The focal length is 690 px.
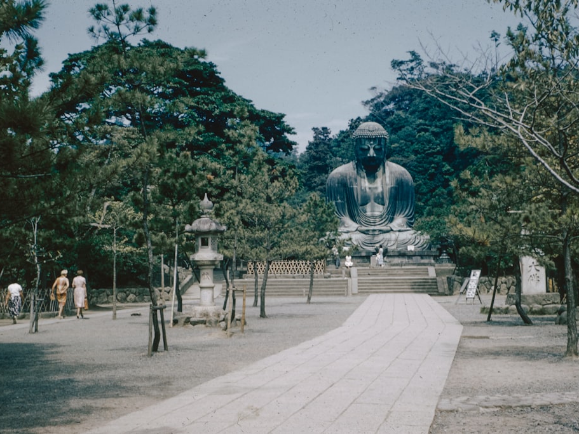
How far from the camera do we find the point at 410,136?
57.2 m

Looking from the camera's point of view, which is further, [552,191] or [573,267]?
[573,267]

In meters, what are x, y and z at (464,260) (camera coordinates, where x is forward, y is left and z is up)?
(34.26, -8.65, -2.14)

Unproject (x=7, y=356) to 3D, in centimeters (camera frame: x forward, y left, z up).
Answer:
(1122, 457, -225)

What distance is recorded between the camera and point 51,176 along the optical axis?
733 centimetres

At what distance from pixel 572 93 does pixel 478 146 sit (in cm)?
183

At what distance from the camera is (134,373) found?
897cm

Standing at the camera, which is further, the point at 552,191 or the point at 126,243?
the point at 126,243

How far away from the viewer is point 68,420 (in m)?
6.13

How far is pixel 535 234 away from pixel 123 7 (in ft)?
24.5

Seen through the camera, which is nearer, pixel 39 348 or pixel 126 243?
pixel 39 348

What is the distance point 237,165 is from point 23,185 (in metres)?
11.0

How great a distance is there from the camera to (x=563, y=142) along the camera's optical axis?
10444 mm

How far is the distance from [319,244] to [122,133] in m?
8.24

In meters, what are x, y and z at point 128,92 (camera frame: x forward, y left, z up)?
(10.36, 2.40, 1.86)

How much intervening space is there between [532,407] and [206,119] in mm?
31695

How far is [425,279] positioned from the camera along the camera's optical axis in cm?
3050

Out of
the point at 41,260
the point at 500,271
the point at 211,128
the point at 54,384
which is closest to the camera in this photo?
the point at 54,384

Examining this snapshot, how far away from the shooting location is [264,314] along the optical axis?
18.2m

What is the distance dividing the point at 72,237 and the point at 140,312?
7.39 m

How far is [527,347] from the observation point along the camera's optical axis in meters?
11.2

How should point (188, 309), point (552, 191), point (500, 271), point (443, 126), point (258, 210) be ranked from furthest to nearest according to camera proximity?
point (443, 126) → point (500, 271) → point (188, 309) → point (258, 210) → point (552, 191)

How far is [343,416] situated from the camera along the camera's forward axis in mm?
5905
